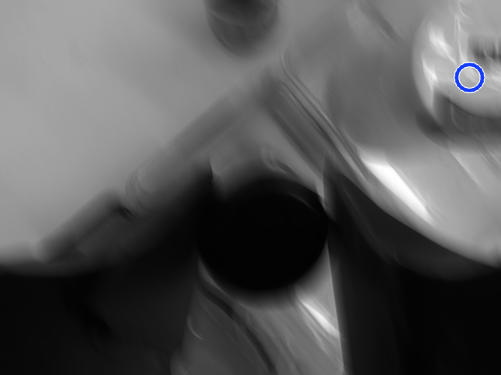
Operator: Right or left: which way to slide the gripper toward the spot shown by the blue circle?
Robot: Right.
